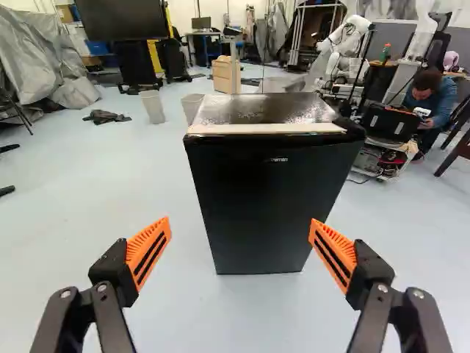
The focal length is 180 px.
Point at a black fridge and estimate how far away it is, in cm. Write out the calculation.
Position in the image: (266, 195)
Edges: (195, 185), (345, 181)
Apparent size = √((345 − 195)² + (185 − 181)²) = 150 px
True size ≈ 45.8 cm
Distance = focal length × true size ÷ apparent size = 180 × 45.8 ÷ 150 = 55.0 cm
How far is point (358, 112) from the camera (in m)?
2.145
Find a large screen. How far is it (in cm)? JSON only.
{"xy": [123, 18], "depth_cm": 288.2}
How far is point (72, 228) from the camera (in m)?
1.184
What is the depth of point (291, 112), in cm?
57.4
